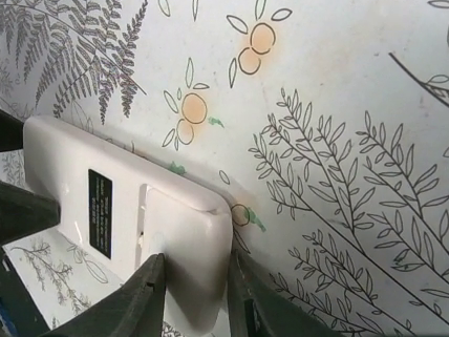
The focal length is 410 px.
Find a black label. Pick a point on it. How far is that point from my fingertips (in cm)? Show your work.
Where the fingertips would meet: at (197, 264), depth ≈ 14.9 cm
Black label: at (100, 185), depth ≈ 17.0 cm
Ahead = object depth − fingertip depth = 17.0 − 14.9 = 2.1 cm
Right of the fingertips ≈ -4.1 cm
Down from the fingertips ≈ -3.0 cm
Total distance = √(ahead² + right² + down²) = √(2.1² + (-4.1)² + (-3.0)²) = 5.5 cm
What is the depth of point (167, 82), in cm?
16.0
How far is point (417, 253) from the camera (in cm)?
10.8
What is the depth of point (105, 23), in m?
0.180
